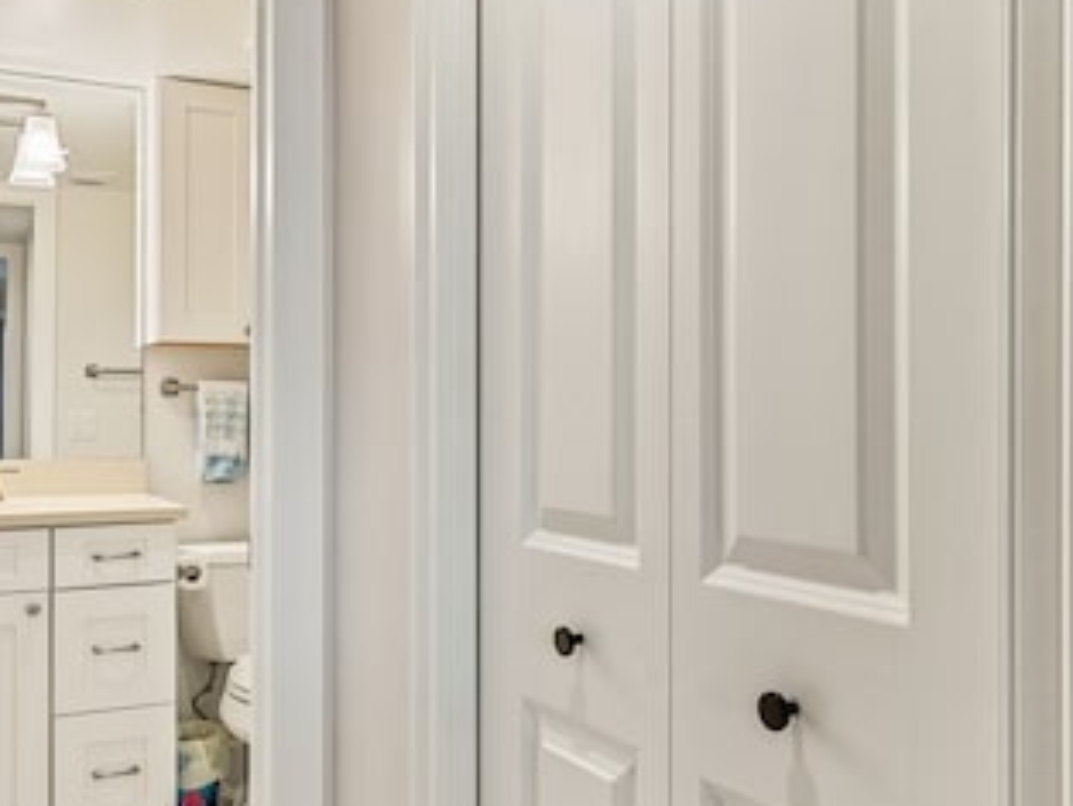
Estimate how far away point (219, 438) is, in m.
3.42
